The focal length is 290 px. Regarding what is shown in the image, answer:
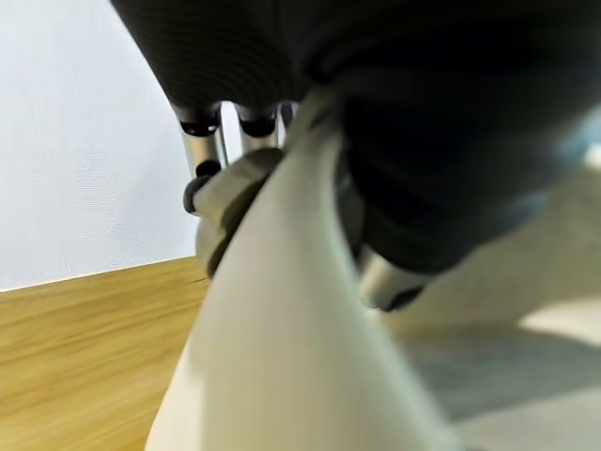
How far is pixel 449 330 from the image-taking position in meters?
0.111

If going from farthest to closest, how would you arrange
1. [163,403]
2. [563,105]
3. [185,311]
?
[185,311] → [163,403] → [563,105]

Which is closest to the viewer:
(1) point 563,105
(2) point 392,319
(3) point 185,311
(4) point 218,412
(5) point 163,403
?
(1) point 563,105

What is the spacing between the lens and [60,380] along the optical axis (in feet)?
0.344

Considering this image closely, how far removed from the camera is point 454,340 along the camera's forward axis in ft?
0.357

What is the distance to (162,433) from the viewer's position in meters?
0.092

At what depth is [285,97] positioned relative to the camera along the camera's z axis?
61 mm

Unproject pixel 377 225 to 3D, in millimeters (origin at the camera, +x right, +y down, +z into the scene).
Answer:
(15, -4, 60)

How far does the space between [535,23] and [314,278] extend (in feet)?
0.146

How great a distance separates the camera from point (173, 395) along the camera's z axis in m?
0.076

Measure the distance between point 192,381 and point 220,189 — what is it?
1.81 inches

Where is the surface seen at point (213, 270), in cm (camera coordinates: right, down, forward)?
(-2.4, 0.7, 7.4)

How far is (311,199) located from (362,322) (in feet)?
0.082

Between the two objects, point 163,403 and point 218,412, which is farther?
point 163,403

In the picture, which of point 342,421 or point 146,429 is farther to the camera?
point 146,429

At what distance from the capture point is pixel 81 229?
0.432 ft

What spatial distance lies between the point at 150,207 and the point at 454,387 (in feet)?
0.510

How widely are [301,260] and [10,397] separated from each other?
0.119 meters

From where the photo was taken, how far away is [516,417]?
3.13 inches

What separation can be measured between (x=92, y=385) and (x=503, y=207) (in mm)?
139

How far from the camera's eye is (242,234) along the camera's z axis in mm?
64

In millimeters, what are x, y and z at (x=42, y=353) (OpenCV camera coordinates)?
(-98, 41, 107)
